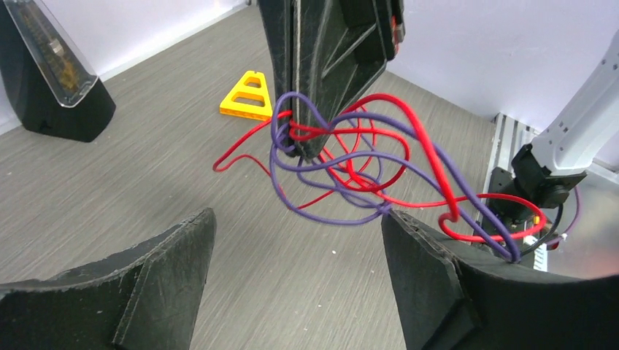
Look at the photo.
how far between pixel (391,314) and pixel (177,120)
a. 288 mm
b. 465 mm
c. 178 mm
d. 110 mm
b
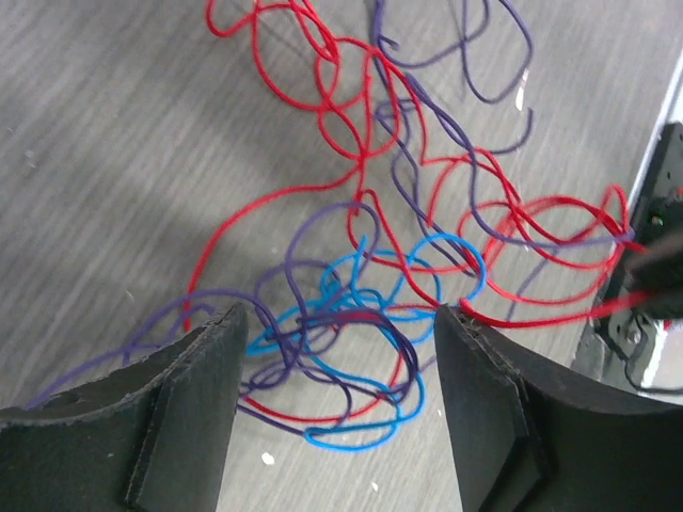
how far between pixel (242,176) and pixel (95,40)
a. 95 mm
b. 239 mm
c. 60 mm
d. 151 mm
c
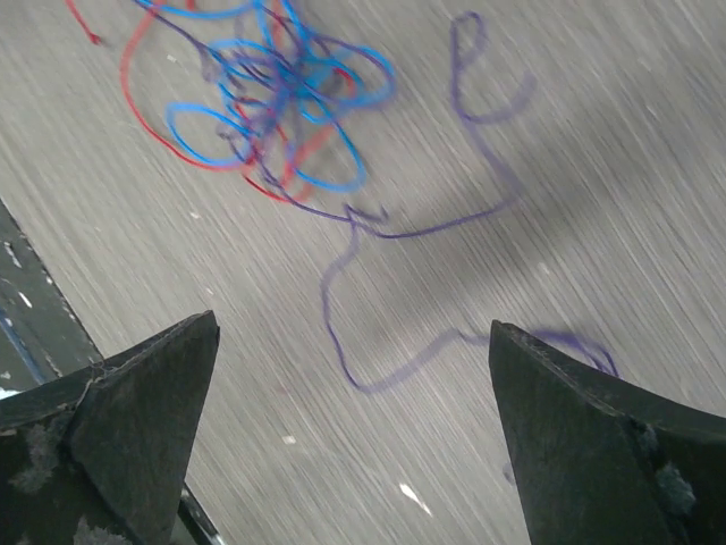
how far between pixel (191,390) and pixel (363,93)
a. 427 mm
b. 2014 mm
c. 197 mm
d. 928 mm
c
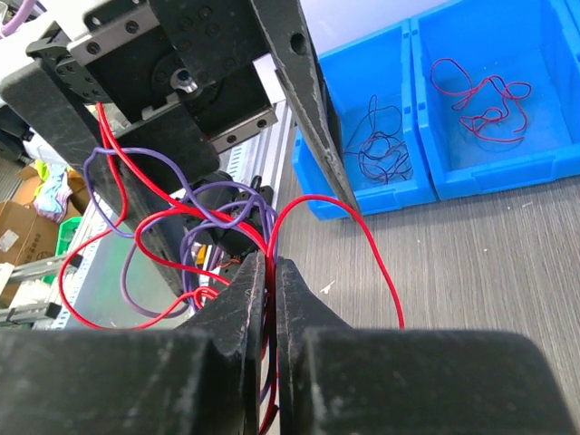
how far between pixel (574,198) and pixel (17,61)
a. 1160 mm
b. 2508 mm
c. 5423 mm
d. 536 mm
d
